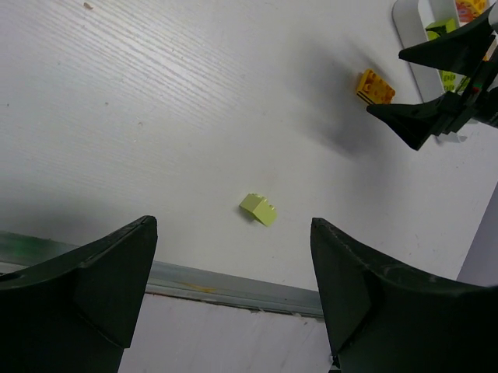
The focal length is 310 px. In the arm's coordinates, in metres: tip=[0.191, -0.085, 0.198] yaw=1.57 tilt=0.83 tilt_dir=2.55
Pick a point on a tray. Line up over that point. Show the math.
Tray: pixel (403, 19)
Going straight down, the gripper lands at: (142, 170)
Error right in the image ≈ 0.354 m
Error up in the image ≈ 0.185 m
Image right, in the arm's axes = (cos(yaw), sin(yaw)) = (cos(1.57), sin(1.57)) = (0.001, 1.000)
Image up, in the arm's axes = (-sin(yaw), cos(yaw)) = (-1.000, 0.001)
Move = error right × image right + error up × image up = 0.354 × (0.001, 1.000) + 0.185 × (-1.000, 0.001) = (-0.185, 0.354) m
Goal = tip + move = (0.191, -0.085) + (-0.185, 0.354) = (0.006, 0.269) m
Length of the move = √((-0.185)² + 0.354²) = 0.399 m
Lined up to begin with (within 0.02 m)? 0.399 ≥ 0.02, so no
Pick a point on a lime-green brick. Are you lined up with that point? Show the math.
Lime-green brick: pixel (259, 209)
Going straight down, the gripper lands at: (142, 170)
Error right in the image ≈ 0.120 m
Error up in the image ≈ -0.050 m
Image right, in the arm's axes = (cos(yaw), sin(yaw)) = (cos(1.57), sin(1.57)) = (0.001, 1.000)
Image up, in the arm's axes = (-sin(yaw), cos(yaw)) = (-1.000, 0.001)
Move = error right × image right + error up × image up = 0.120 × (0.001, 1.000) + (-0.050) × (-1.000, 0.001) = (0.050, 0.120) m
Goal = tip + move = (0.191, -0.085) + (0.050, 0.120) = (0.241, 0.035) m
Length of the move = √(0.050² + 0.120²) = 0.130 m
Lined up (within 0.02 m)? 0.130 ≥ 0.02, so no
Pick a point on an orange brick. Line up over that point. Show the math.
Orange brick: pixel (375, 87)
Going straight down, the gripper lands at: (142, 170)
Error right in the image ≈ 0.308 m
Error up in the image ≈ 0.094 m
Image right, in the arm's axes = (cos(yaw), sin(yaw)) = (cos(1.57), sin(1.57)) = (0.001, 1.000)
Image up, in the arm's axes = (-sin(yaw), cos(yaw)) = (-1.000, 0.001)
Move = error right × image right + error up × image up = 0.308 × (0.001, 1.000) + 0.094 × (-1.000, 0.001) = (-0.094, 0.308) m
Goal = tip + move = (0.191, -0.085) + (-0.094, 0.308) = (0.097, 0.223) m
Length of the move = √((-0.094)² + 0.308²) = 0.322 m
Lined up to begin with (within 0.02 m)? 0.322 ≥ 0.02, so no
